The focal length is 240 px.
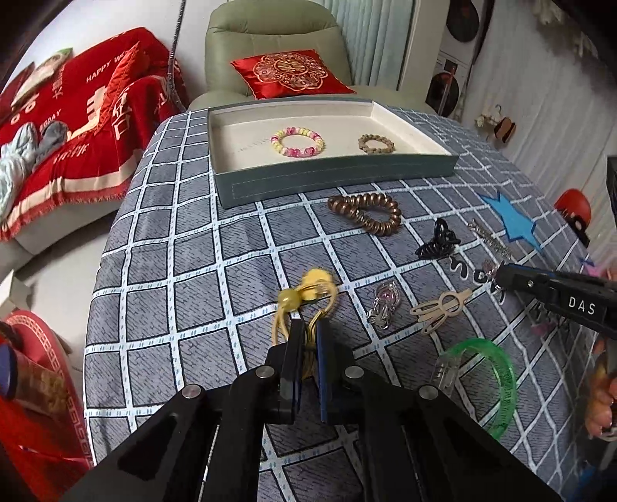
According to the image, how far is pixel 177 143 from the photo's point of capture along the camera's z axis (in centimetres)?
26.1

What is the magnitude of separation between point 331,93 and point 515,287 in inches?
36.65

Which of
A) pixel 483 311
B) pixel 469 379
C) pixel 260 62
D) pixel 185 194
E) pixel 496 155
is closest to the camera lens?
pixel 469 379

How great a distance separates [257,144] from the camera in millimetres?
256

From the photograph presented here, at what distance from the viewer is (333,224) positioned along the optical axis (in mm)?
188

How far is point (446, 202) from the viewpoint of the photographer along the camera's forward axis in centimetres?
22.9

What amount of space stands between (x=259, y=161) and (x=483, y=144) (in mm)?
574

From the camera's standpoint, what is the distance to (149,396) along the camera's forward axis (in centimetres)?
9.9

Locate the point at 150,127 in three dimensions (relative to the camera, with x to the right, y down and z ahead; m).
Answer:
(-0.542, -0.459, 0.568)

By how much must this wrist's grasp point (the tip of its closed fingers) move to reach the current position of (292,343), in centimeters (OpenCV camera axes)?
(-0.8, -0.1, -3.3)

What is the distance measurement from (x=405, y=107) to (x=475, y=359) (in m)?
0.97

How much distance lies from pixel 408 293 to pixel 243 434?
138 mm

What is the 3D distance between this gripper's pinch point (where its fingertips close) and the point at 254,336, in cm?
3.3

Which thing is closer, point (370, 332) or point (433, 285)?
point (370, 332)

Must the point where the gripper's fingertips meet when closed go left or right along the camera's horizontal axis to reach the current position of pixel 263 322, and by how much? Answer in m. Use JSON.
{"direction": "left", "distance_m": 0.028}

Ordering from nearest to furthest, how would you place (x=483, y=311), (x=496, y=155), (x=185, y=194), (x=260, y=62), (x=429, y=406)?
(x=429, y=406) → (x=483, y=311) → (x=185, y=194) → (x=496, y=155) → (x=260, y=62)

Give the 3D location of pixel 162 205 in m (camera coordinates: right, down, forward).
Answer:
(-0.141, -0.055, 0.188)

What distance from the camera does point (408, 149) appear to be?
11.75 inches

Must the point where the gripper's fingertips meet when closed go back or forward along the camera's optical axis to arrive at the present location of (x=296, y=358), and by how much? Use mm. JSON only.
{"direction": "back", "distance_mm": 43}

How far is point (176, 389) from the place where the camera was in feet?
0.34

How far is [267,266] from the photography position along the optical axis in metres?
0.16

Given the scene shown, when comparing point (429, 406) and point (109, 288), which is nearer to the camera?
point (429, 406)

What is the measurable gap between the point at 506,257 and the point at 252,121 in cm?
38.5

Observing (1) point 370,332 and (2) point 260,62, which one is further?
(2) point 260,62

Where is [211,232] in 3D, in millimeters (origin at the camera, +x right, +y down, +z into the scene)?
(-78, -25, 174)

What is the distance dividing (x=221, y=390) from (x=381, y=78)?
4.711ft

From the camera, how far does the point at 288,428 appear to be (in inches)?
3.97
